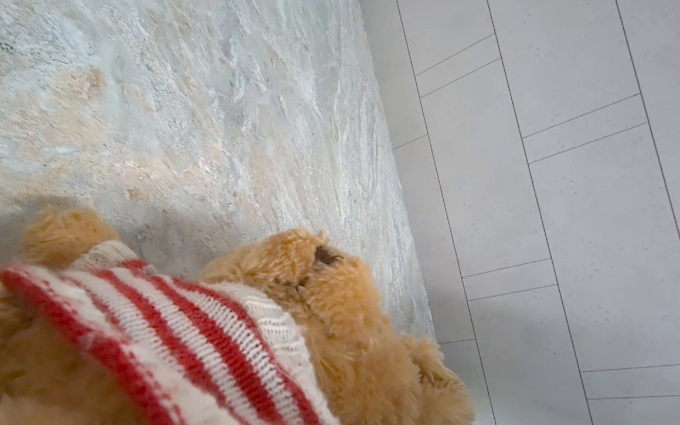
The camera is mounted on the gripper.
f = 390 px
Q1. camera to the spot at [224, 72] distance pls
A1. 331 mm

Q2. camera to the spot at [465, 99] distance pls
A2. 747 mm

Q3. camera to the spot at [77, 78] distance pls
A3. 201 mm

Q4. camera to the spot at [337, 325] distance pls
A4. 150 mm

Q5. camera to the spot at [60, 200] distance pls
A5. 170 mm

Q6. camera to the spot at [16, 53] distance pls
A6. 175 mm

